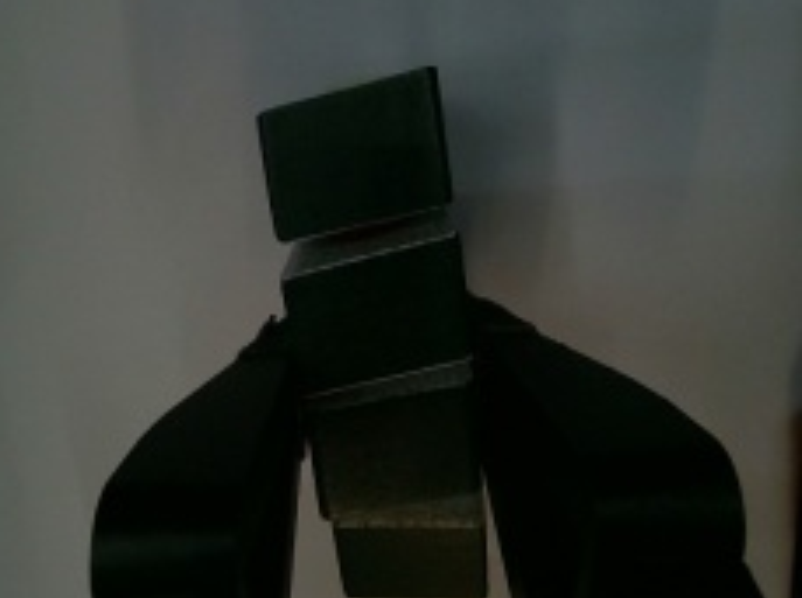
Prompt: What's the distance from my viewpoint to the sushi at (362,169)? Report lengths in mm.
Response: Looks like 104 millimetres.

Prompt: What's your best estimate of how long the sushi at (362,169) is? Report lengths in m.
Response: Approximately 0.033 metres.

